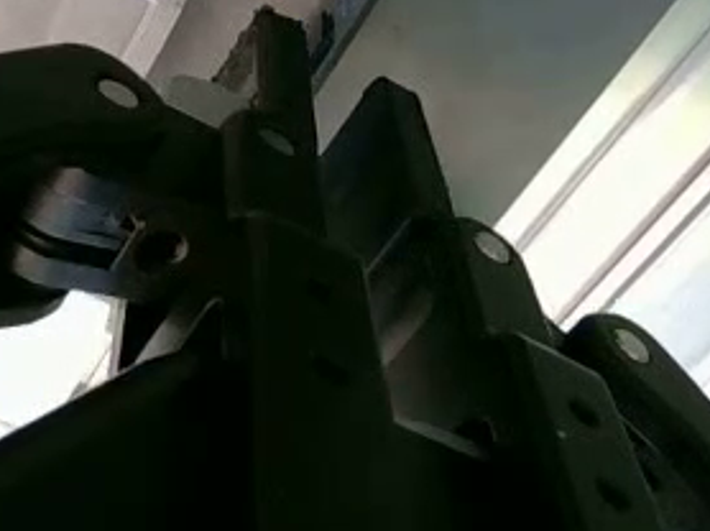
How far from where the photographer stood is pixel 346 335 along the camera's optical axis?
92mm

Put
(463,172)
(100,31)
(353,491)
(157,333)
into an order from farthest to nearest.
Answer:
(463,172)
(100,31)
(157,333)
(353,491)

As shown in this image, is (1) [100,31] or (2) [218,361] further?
(1) [100,31]

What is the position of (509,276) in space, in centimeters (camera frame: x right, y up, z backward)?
(1.9, -0.1, -12.8)

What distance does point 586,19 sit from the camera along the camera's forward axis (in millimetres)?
173

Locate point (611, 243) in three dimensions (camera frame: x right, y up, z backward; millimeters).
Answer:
(51, 5, -210)

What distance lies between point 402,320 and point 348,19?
0.157 feet

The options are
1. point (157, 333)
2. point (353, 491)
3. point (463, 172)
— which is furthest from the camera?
point (463, 172)

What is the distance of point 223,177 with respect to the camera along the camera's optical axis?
115 mm

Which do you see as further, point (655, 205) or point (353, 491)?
point (655, 205)

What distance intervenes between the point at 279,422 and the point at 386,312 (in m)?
0.058

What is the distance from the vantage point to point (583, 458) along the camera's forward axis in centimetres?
9.3

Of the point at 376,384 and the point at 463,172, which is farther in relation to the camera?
the point at 463,172

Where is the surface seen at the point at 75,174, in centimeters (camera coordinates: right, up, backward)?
(-2.9, 0.9, -10.3)

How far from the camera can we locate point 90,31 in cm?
16.0

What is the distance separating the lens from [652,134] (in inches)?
7.68

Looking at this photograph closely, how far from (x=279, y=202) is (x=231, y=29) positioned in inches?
2.76

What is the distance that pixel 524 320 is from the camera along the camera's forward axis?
120 millimetres

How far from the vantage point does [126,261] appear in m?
0.111

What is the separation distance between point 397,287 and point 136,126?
0.137 ft

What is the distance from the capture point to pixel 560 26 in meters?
0.173

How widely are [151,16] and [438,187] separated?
5.4cm

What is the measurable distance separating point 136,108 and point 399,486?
0.055 meters
